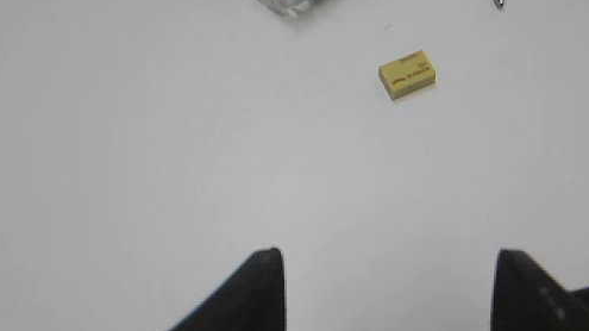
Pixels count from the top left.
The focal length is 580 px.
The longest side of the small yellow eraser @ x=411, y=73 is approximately 3.3cm.
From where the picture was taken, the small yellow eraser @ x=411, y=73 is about 37.4cm away.
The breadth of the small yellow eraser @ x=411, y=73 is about 2.3cm.
